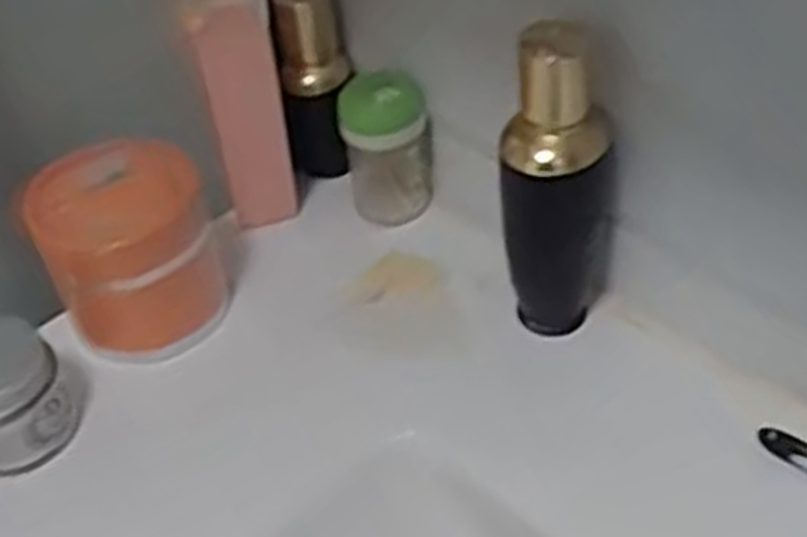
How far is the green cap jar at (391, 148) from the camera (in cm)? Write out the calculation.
Edge pixels: (376, 70), (400, 225)
True span ≈ 9.2 cm
Apparent span = √((400 − 376)² + (225 − 70)²) = 157 px
Focal length ≈ 1080 px
Distance from the camera = focal length × true span / apparent span = 1080 × 9.2 / 157 = 63.3 cm
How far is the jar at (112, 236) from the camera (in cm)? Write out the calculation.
Edge pixels: (90, 145), (173, 351)
True span ≈ 11.4 cm
Apparent span = √((173 − 90)² + (351 − 145)²) = 222 px
Distance from the camera = focal length × true span / apparent span = 1080 × 11.4 / 222 = 55.5 cm
